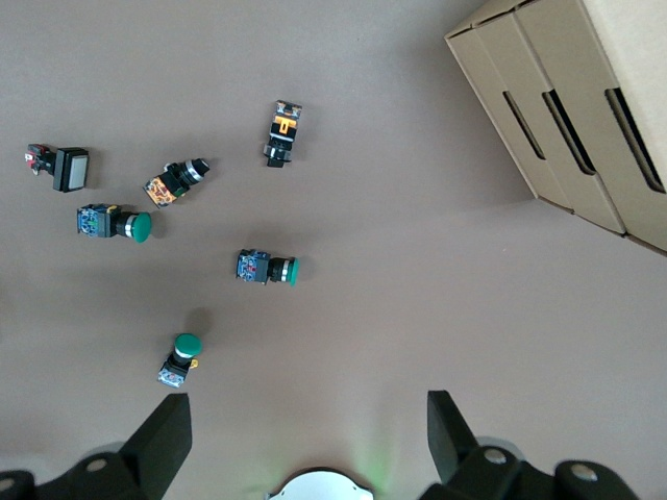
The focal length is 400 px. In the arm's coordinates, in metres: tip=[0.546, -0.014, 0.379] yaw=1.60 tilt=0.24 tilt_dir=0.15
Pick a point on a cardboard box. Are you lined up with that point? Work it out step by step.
Cardboard box: pixel (538, 47)
Where the gripper would land: (315, 196)
Offset right in the picture: about 0.177 m
Offset up in the picture: about 0.154 m
Picture right, in the arm's axes = (cos(yaw), sin(yaw)) = (cos(1.60), sin(1.60)) = (-0.029, 1.000)
Picture up, in the arm's axes = (-sin(yaw), cos(yaw)) = (-1.000, -0.029)
Move = offset right * picture right + offset up * picture up = 0.177 * (-0.029, 1.000) + 0.154 * (-1.000, -0.029) = (-0.159, 0.173) m
Target = tip + move = (0.546, -0.014) + (-0.159, 0.173) = (0.387, 0.159) m
Distance to move = sqrt((-0.159)^2 + 0.173^2) = 0.235 m
Lined up (within 0.02 m)? 0.235 >= 0.02, so no
